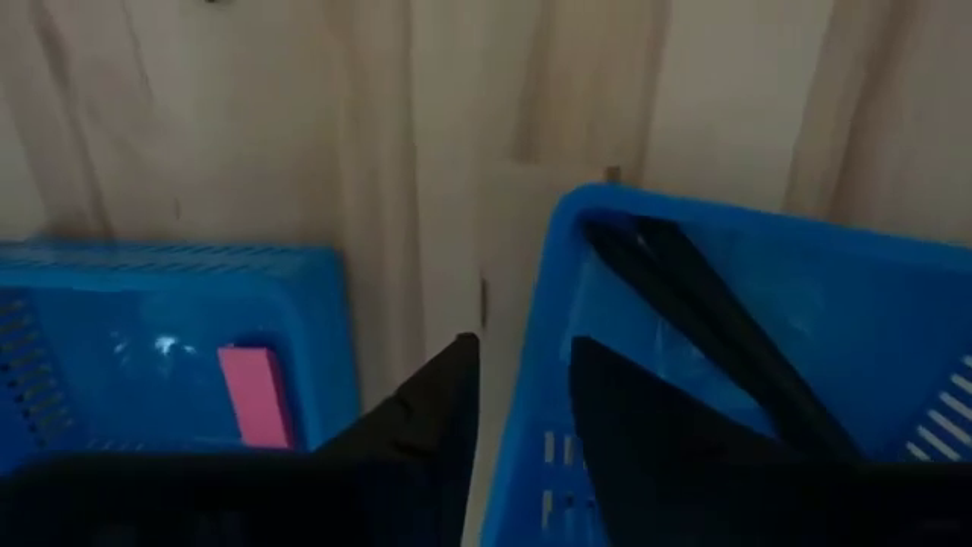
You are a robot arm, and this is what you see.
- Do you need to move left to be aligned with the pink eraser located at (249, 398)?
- yes
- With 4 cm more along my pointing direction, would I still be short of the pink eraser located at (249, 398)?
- yes
